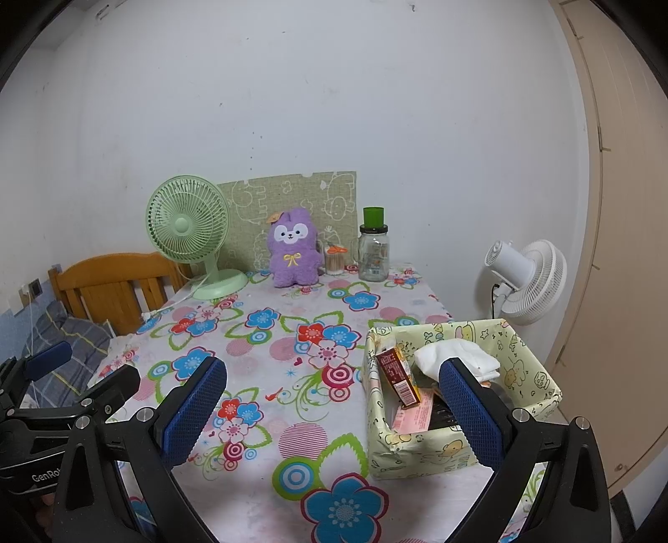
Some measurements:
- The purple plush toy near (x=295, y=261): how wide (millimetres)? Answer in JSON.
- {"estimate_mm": 127}
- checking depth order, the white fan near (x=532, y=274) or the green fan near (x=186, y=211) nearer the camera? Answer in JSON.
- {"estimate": "green fan"}
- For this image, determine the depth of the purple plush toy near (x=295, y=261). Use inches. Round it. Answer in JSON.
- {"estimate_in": 25}
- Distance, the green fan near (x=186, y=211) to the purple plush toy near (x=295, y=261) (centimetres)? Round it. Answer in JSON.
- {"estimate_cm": 30}
